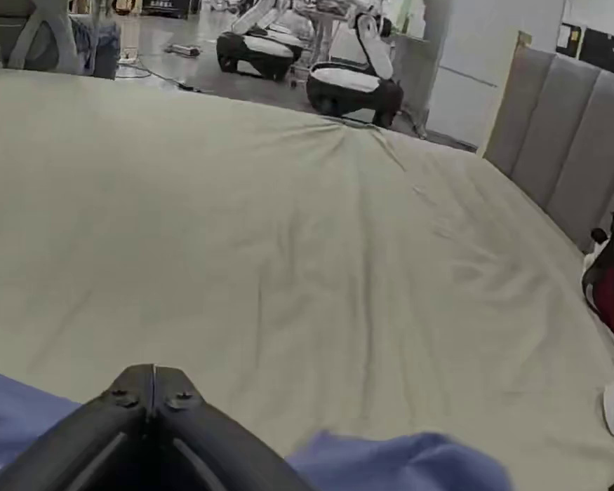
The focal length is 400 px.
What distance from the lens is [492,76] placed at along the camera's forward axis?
2798mm

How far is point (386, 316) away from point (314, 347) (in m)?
0.10

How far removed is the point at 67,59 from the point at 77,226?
3.118ft

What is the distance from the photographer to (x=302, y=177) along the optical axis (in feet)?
2.17

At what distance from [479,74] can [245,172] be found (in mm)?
2864

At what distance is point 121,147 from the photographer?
57.2 cm

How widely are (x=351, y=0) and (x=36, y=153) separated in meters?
2.57

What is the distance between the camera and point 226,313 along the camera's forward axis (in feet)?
1.19

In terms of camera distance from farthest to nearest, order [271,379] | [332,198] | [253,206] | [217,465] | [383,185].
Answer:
[383,185] > [332,198] > [253,206] > [271,379] > [217,465]

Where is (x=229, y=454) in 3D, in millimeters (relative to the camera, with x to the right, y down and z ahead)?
(-12, 42, 73)

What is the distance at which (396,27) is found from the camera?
9.891ft

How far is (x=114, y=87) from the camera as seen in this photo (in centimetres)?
82.9

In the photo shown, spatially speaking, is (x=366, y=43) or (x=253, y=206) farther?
(x=366, y=43)

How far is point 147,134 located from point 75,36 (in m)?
0.84

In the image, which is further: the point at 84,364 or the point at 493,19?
the point at 493,19

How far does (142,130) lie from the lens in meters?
0.65

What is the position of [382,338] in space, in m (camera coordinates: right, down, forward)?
(0.078, 0.092, 0.401)

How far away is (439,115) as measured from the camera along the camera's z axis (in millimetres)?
2968

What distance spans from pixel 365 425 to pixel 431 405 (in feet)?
0.25

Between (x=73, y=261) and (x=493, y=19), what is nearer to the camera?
(x=73, y=261)

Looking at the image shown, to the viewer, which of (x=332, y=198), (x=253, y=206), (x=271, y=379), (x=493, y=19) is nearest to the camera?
(x=271, y=379)

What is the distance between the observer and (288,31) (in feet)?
11.76

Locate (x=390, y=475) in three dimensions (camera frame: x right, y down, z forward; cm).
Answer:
(7.1, 16.1, 26.1)
